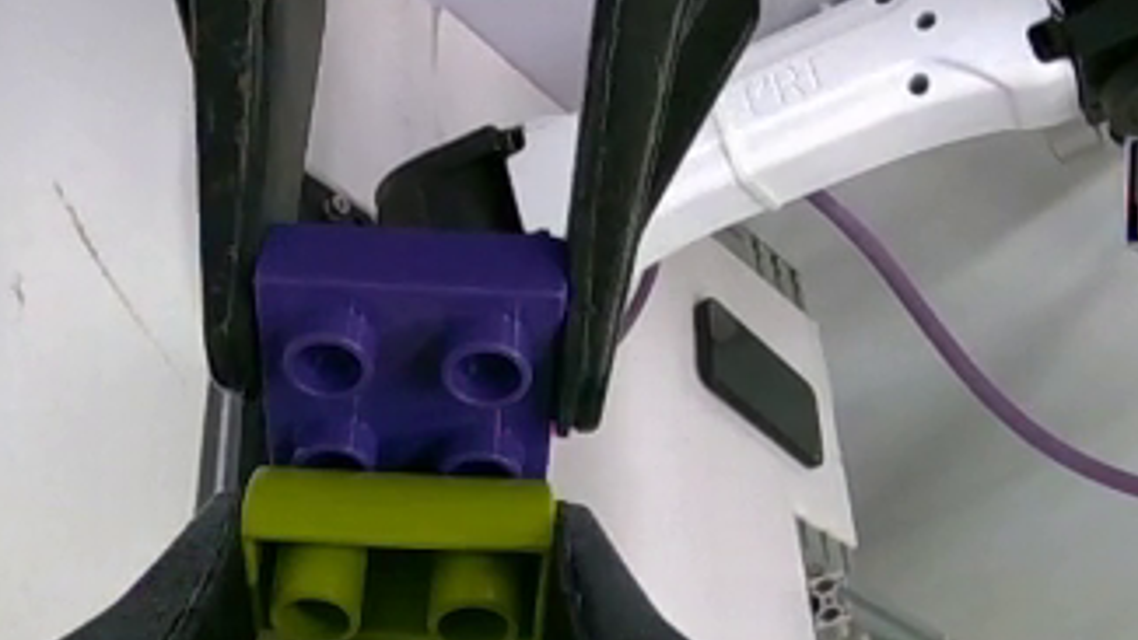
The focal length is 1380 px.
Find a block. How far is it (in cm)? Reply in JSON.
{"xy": [407, 337], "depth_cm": 13.6}
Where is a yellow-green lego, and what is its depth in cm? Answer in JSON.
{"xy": [400, 589], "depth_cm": 11.8}
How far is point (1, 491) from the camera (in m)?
0.476
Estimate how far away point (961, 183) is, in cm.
115.2
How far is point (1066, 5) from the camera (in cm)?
43.4
